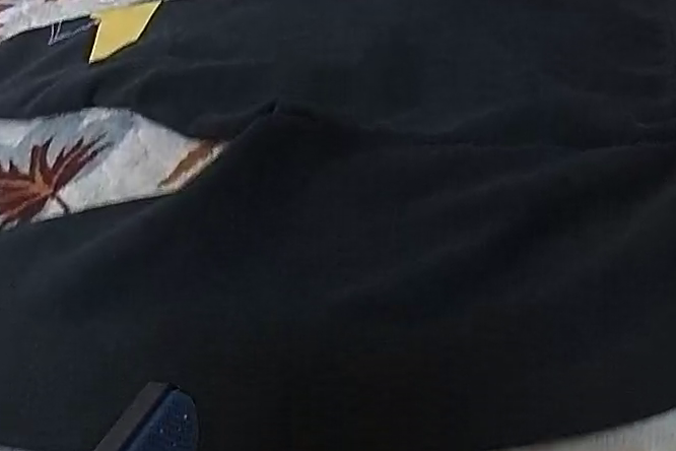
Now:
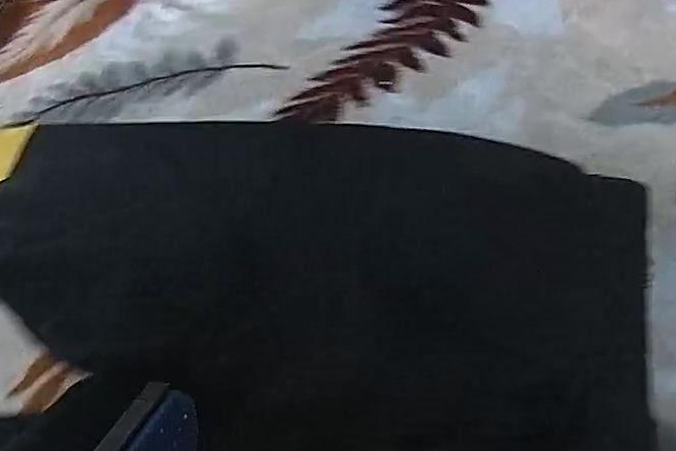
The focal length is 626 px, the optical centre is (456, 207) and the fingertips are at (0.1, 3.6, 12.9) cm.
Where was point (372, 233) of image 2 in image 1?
[507, 30]
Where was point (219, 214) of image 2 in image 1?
[370, 29]
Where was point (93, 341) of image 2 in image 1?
[253, 125]
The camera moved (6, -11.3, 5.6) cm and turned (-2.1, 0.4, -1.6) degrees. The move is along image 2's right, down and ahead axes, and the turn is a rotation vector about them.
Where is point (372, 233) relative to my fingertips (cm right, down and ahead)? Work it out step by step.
In image 1: (507, 30)
Lens distortion: small
With the camera's turn undone = (507, 30) rotated by (2.1, -0.4, 1.6) degrees = (508, 7)
Parallax in y = 7 - 233 = -226 px
Pixels from centre = 7 - 207 = -200 px
Depth = (focal length · move down - pixels from centre · move ahead) / parallax = (626 · (-11.3) - (-200) · 5.6) / (-226) = (-7073.8 - (-1120)) / (-226) = -5953.8 / (-226) = 26.3 cm
Right of the camera = (x - centre x) · depth / focal length = (372 - 456) · 26.3 / 626 = -3.5 cm
Down from the camera = (y - centre y) · depth / focal length = (233 - 207) · 26.3 / 626 = 1.1 cm
Offset = (right, down, depth) - fingertips = (-3.5, 1.1, 26.3) - (0.1, 3.6, 12.9) = (-3.6, -2.5, 13.4) cm
Between the fingers? no
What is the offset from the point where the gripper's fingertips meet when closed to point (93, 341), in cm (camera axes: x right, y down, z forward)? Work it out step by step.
In image 1: (253, 125)
Lens distortion: too large to triangulate
Depth by eye ≈ 23.3 cm
Right of the camera ≈ -15.7 cm
Down from the camera ≈ 5.8 cm
Offset = (right, down, depth) - fingertips = (-15.7, 5.8, 23.3) - (0.1, 3.6, 12.9) = (-15.8, 2.2, 10.4) cm
Between the fingers? no
